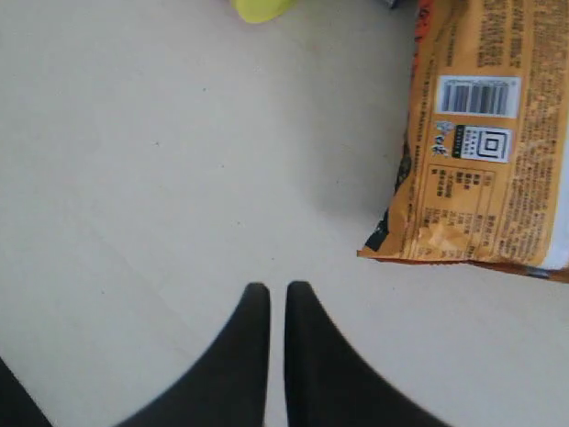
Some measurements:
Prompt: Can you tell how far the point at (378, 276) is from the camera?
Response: 252 mm

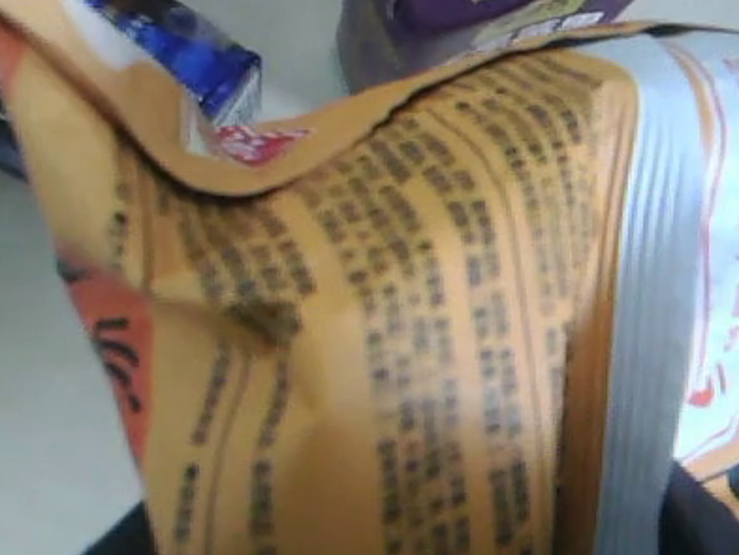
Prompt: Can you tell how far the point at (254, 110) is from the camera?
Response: 225 mm

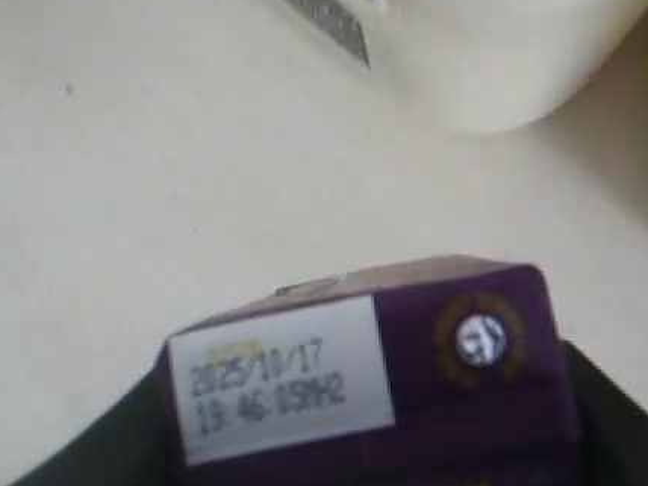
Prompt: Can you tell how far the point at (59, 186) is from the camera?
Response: 279 mm

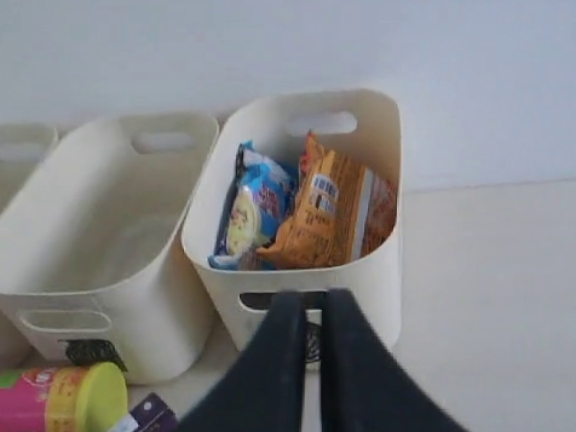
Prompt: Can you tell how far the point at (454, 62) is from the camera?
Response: 562 mm

